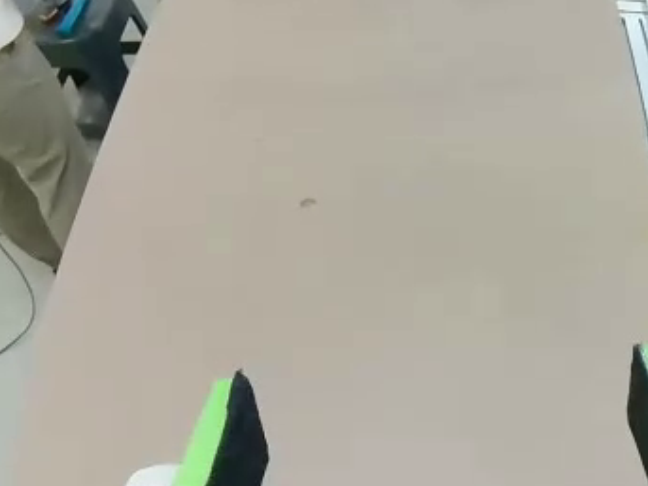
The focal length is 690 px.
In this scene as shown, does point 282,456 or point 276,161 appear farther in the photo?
point 276,161

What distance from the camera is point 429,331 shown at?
595 millimetres

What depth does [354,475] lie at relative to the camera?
54.0 centimetres

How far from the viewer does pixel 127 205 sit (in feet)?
2.27

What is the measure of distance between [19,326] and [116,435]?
4.087 ft

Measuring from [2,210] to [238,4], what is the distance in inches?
36.51

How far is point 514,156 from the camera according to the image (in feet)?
2.23

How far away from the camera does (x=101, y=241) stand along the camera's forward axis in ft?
2.21

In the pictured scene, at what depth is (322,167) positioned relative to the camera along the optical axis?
694 mm

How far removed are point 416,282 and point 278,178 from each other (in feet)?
0.59

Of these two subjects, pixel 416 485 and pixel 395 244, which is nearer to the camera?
pixel 416 485

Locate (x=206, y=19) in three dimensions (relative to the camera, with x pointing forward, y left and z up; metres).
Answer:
(0.823, 0.151, 0.278)

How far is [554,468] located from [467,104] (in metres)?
0.39

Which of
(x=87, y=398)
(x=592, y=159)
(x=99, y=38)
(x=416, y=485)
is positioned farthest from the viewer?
(x=99, y=38)

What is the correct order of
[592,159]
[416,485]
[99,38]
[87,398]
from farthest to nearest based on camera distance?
[99,38] → [592,159] → [87,398] → [416,485]

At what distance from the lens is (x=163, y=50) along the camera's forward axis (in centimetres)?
80.3

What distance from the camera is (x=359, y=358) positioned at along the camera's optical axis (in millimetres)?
590

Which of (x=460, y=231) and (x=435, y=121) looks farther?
(x=435, y=121)

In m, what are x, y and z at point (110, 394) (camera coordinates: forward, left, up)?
(0.592, 0.193, -0.139)

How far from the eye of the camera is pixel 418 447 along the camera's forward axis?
0.55 m

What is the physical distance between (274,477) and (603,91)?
53.4 cm

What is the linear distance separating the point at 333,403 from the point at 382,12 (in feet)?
1.59

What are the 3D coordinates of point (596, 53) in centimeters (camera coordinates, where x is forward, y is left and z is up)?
(74.0, -32.0, 22.0)
